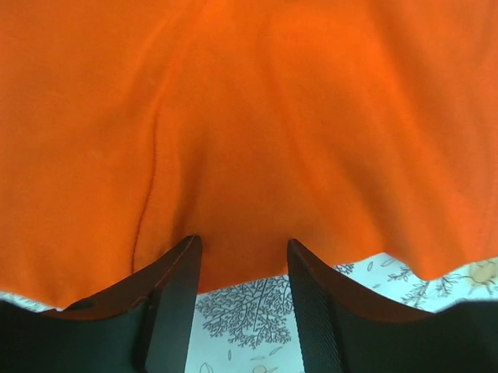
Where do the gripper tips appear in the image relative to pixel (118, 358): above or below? The gripper tips appear above pixel (118, 358) in the image.
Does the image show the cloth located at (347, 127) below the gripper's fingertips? No.
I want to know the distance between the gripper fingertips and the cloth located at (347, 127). That's about 6.7 centimeters.
